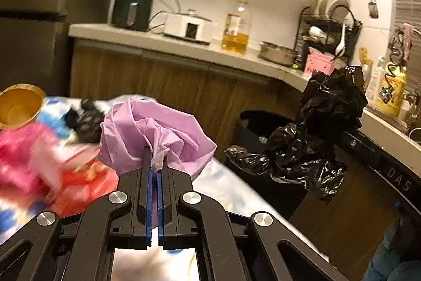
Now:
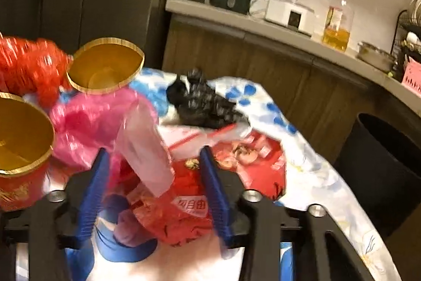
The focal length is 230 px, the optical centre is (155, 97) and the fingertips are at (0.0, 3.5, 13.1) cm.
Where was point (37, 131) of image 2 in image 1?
out of view
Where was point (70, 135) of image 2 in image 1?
[1, 162]
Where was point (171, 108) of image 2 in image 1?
[71, 131]
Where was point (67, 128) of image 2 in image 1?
out of view
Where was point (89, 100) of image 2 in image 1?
[9, 135]
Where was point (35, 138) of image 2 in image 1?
out of view
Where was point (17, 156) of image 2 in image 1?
out of view
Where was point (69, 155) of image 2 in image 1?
[2, 176]
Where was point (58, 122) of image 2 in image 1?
out of view
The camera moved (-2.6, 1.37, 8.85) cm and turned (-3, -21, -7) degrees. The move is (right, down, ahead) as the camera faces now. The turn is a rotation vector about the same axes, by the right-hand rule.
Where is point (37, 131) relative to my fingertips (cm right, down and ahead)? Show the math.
In image 1: out of view, so can't triangulate
Depth by eye ≈ 13.7 cm
Right of the camera ≈ -7.8 cm
Down from the camera ≈ 2.3 cm
From the fingertips = (right, down, depth) − fingertips = (-7.8, 2.3, 13.7) − (0.0, 3.5, 13.1) = (-7.8, -1.2, 0.6) cm
Would closing now pinch that exact spot? no
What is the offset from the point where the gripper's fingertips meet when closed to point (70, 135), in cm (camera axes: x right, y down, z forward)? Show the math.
In image 1: (1, 162)
Lens distortion: too large to triangulate
Depth by eye ≈ 17.3 cm
Right of the camera ≈ -6.7 cm
Down from the camera ≈ 3.1 cm
From the fingertips = (right, down, depth) − fingertips = (-6.7, 3.1, 17.3) − (0.0, 3.5, 13.1) = (-6.7, -0.4, 4.2) cm
Would closing now pinch that exact spot? no
